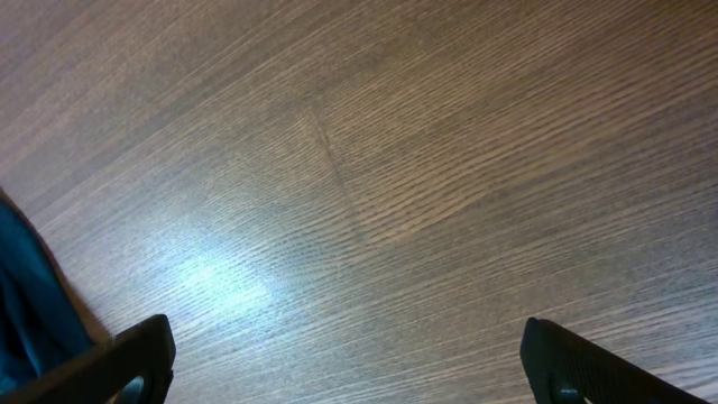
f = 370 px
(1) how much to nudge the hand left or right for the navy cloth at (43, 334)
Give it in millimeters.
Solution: 263 millimeters to the left, more or less.
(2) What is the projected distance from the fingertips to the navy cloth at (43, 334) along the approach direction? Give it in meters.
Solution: About 0.154 meters, forward only.
